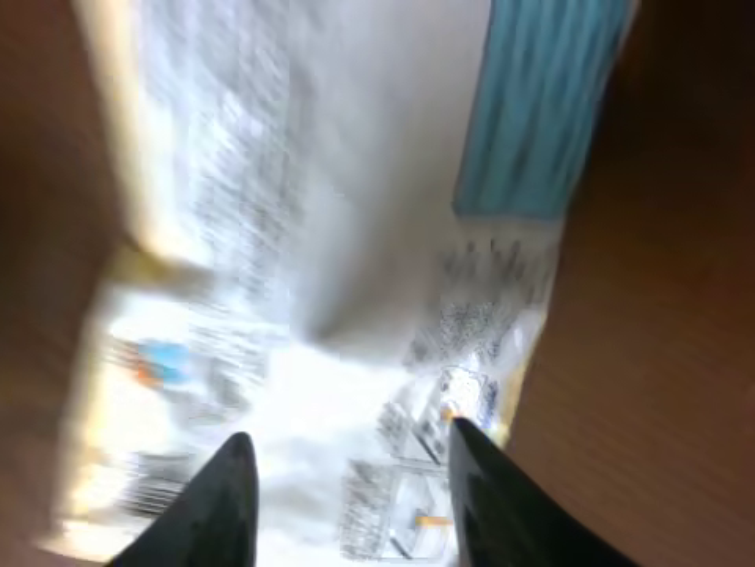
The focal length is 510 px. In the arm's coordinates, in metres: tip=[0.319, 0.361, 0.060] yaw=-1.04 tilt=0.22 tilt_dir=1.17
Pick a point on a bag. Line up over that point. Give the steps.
Bag: pixel (309, 237)
Going straight down, the gripper lands at: (364, 341)
Error right in the picture ≈ -0.017 m
Error up in the picture ≈ 0.033 m
Picture right, in the arm's axes = (cos(yaw), sin(yaw)) = (cos(-1.04), sin(-1.04)) = (0.506, -0.862)
Picture up, in the arm's axes = (-sin(yaw), cos(yaw)) = (0.862, 0.506)
Move = error right × picture right + error up × picture up = -0.017 × (0.506, -0.862) + 0.033 × (0.862, 0.506) = (0.020, 0.031) m
Target = tip + move = (0.319, 0.361) + (0.020, 0.031) = (0.339, 0.392) m
Distance to move = √(0.020² + 0.031²) = 0.037 m
Lined up to begin with (within 0.02 m)? 0.037 ≥ 0.02, so no
